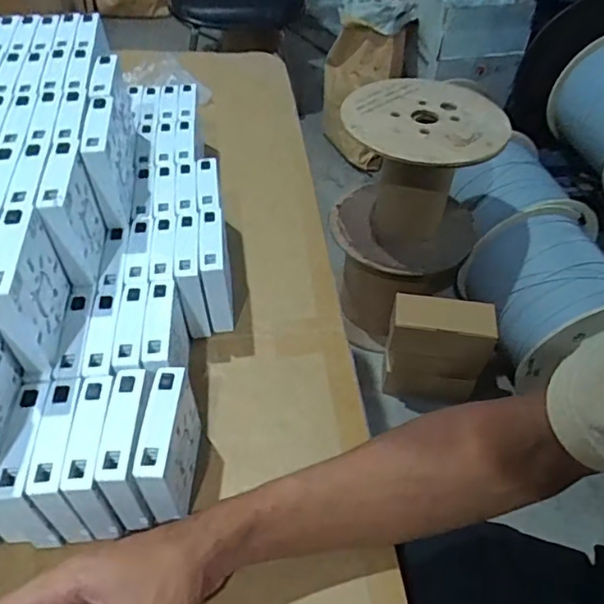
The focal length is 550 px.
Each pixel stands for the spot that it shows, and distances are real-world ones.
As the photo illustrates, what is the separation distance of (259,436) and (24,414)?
18.5 centimetres

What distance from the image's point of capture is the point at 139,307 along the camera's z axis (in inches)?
17.61

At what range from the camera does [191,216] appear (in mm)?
522

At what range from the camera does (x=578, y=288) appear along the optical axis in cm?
117.2

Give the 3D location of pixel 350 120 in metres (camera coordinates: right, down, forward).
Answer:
(0.099, -0.369, 1.115)

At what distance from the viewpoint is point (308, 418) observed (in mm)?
478

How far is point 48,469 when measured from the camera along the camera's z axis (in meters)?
0.359

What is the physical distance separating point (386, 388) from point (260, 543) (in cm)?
99.9

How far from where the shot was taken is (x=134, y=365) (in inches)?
16.09

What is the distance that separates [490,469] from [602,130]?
1.514 metres

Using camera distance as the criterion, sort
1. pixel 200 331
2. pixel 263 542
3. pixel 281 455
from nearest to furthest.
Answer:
pixel 263 542 → pixel 281 455 → pixel 200 331

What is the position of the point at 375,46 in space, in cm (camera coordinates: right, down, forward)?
(23.7, -82.6, 177.8)

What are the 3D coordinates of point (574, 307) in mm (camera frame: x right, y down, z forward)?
(572, 11, 1153)

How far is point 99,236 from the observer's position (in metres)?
0.486

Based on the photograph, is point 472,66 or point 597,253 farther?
point 472,66

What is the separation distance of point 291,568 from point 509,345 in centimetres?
101.7

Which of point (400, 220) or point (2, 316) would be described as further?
point (400, 220)

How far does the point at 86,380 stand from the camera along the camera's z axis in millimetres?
397

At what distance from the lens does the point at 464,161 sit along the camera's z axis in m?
1.034

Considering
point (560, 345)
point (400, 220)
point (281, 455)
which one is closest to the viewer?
point (281, 455)

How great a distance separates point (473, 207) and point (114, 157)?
1.096m

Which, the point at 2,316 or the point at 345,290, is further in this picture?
the point at 345,290

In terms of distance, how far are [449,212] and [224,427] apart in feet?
3.400
